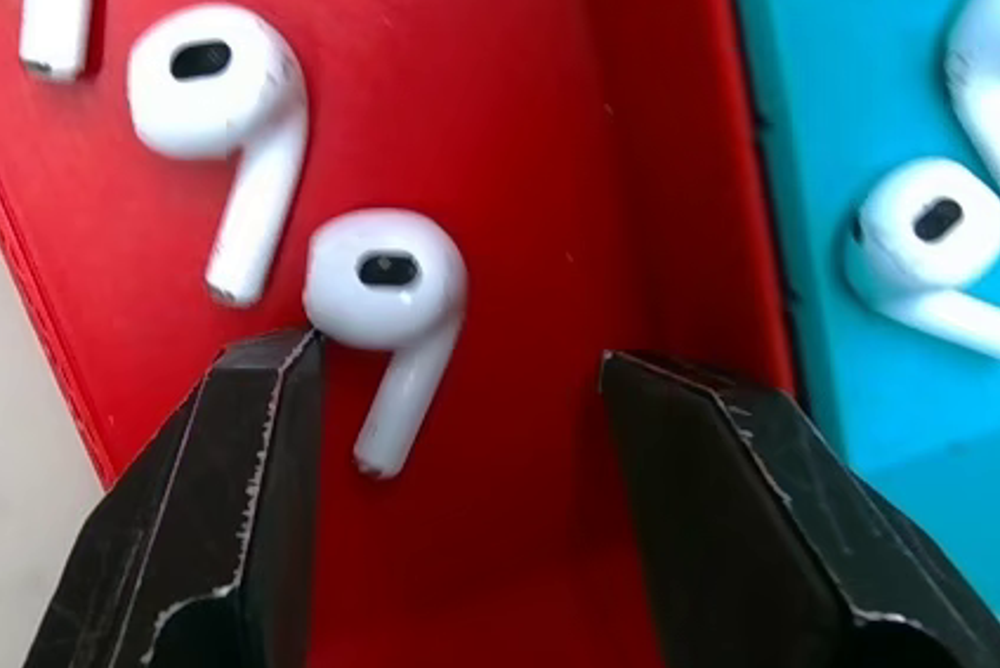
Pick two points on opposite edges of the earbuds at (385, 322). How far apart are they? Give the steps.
True size ≈ 3.0 cm
Edge pixels: (385, 211), (385, 477)
Size in the image = 477 − 211 = 266 px
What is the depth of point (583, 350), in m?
0.108
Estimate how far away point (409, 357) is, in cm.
10.2
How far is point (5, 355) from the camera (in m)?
0.102
